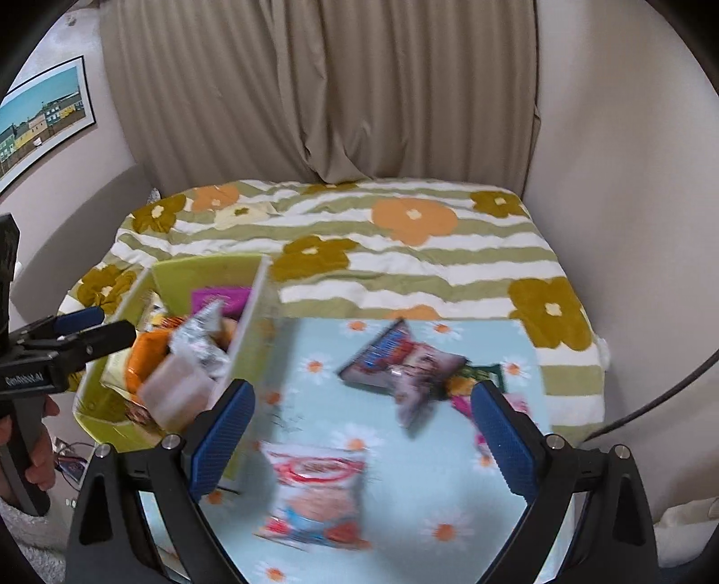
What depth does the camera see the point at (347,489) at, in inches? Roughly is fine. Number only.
9
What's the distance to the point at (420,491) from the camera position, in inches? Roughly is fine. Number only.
10
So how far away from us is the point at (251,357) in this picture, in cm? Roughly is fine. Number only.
31
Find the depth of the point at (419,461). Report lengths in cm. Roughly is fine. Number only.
28
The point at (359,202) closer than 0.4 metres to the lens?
no
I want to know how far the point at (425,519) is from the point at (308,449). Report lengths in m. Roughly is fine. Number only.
0.16
